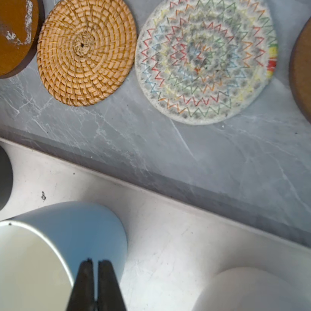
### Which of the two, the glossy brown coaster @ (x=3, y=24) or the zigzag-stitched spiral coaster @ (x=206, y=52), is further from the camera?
The glossy brown coaster lies farther out.

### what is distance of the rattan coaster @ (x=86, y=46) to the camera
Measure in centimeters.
I'd say 22.8 cm.

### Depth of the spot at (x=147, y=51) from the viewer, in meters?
0.215 m or so.

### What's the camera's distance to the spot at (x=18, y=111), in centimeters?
It's 25.3 cm away.

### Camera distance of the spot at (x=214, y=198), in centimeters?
Roughly 21.6 cm.

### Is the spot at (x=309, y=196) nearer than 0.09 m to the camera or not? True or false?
False

